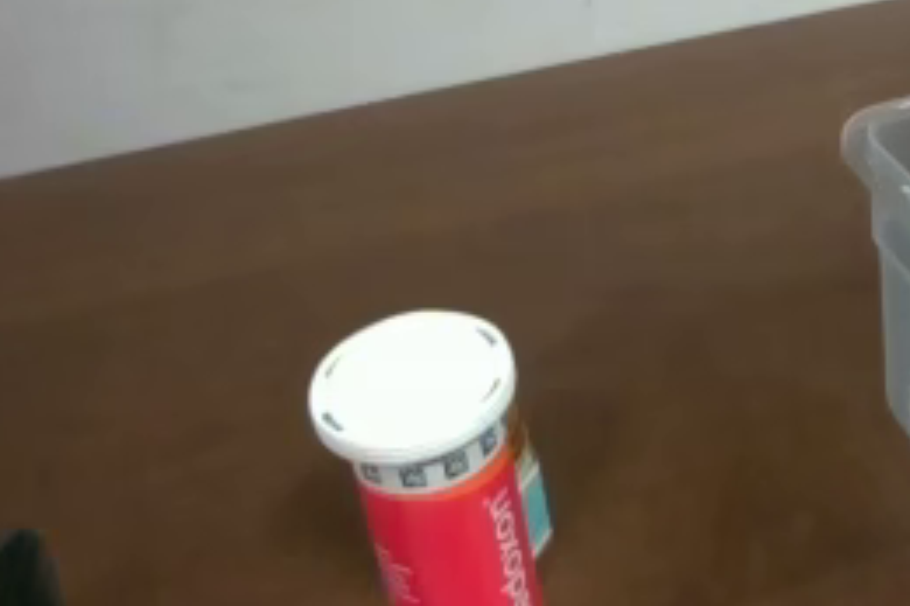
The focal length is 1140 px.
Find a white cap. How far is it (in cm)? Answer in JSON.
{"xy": [414, 383], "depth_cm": 18.3}
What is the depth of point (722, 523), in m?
0.334
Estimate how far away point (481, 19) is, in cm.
62.1
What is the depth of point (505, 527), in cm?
19.1
